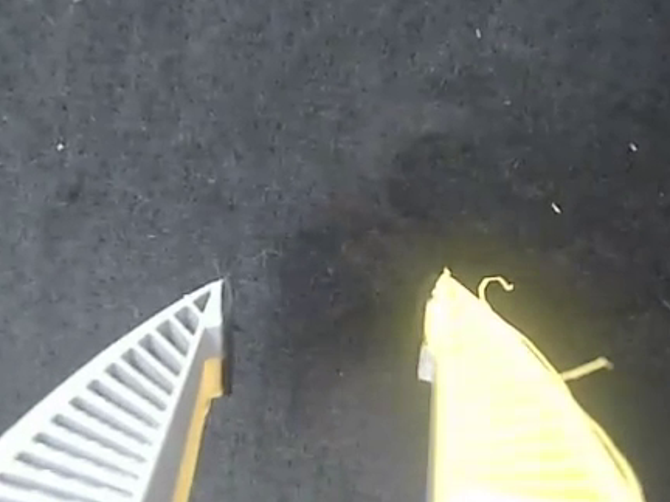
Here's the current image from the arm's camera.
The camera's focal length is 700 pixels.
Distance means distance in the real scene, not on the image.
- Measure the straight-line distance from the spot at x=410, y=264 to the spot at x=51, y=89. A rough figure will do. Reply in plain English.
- The 3D distance between the spot at x=410, y=264 and the spot at x=51, y=89 comes to 8 centimetres.
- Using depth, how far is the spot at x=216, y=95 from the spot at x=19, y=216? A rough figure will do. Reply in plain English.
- The real-world distance between the spot at x=216, y=95 and the spot at x=19, y=216 is approximately 5 centimetres.
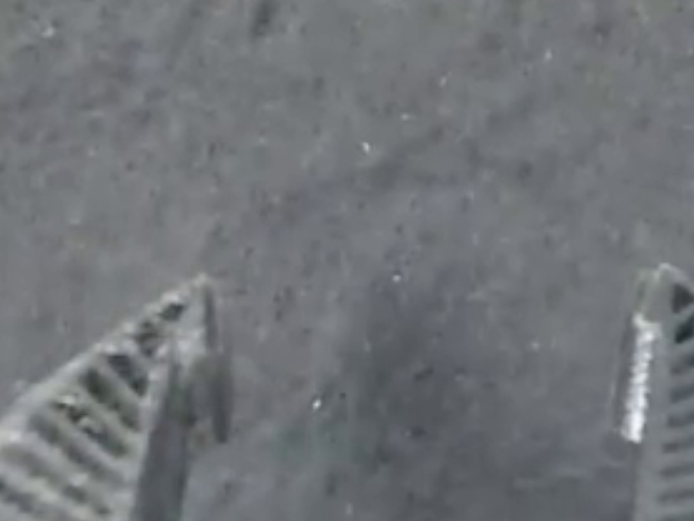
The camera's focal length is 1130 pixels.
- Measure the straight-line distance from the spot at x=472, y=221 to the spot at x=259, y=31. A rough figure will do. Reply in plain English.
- The 3D distance between the spot at x=472, y=221 and the spot at x=259, y=31 comes to 4 centimetres.
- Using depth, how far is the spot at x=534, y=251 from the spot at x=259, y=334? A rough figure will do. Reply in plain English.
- The real-world distance between the spot at x=534, y=251 and the spot at x=259, y=334 is approximately 4 centimetres.
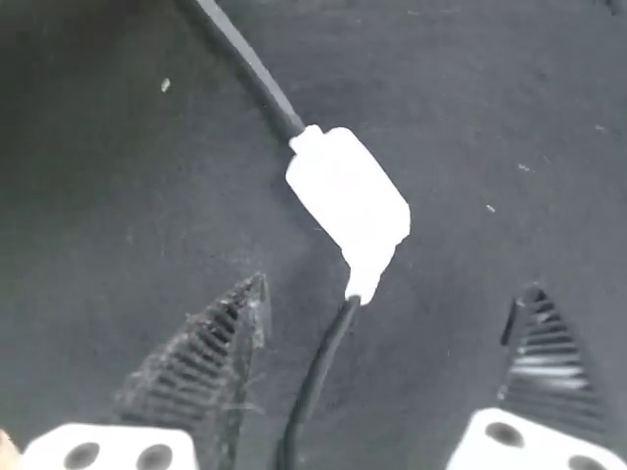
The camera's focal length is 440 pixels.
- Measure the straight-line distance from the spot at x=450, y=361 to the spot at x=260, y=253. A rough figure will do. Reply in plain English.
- The 3D distance between the spot at x=450, y=361 and the spot at x=260, y=253 comes to 12 centimetres.
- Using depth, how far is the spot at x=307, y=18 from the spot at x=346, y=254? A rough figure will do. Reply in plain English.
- The real-world distance between the spot at x=307, y=18 and the spot at x=346, y=254 is approximately 10 centimetres.
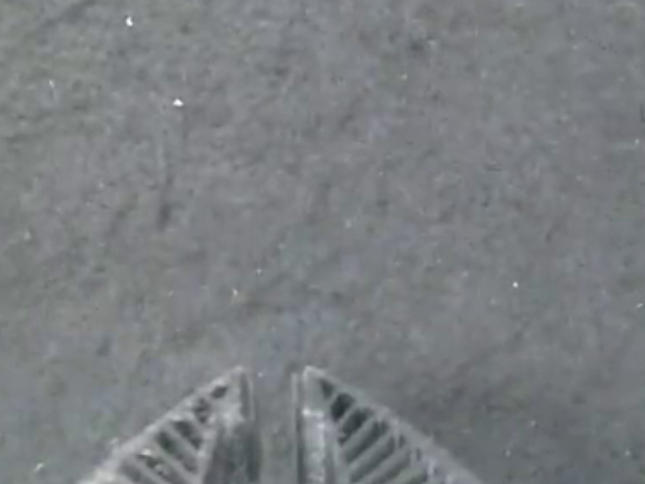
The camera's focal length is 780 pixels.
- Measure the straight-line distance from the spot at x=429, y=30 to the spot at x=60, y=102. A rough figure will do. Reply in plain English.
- The 3D distance between the spot at x=429, y=30 and the spot at x=60, y=102 comes to 9 centimetres.
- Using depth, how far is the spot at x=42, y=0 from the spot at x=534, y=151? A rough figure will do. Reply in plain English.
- The real-world distance between the spot at x=42, y=0 and the spot at x=534, y=151 is approximately 12 centimetres.
